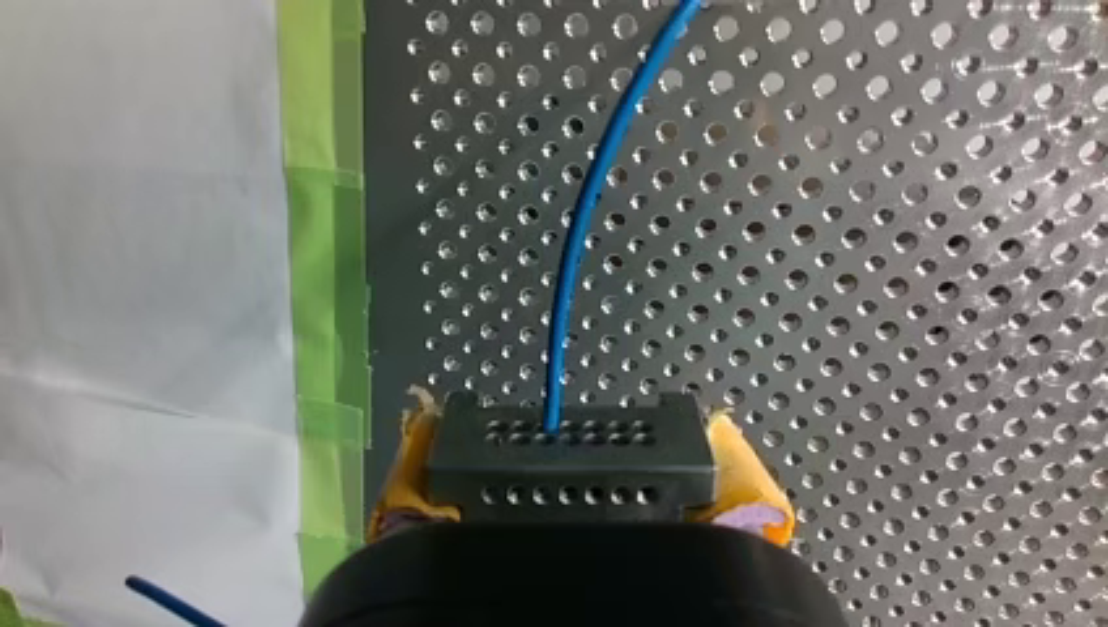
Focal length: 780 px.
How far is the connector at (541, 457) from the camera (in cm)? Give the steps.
Physical size ≈ 4.3 cm
Edges: (432, 457), (709, 457)
Size in the image = 709 - 432 = 277 px
Depth = focal length × physical size / size in the image = 780 × 4.3 / 277 = 12.1 cm
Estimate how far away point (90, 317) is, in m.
0.45
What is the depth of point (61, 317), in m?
0.45
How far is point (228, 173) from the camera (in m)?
0.39
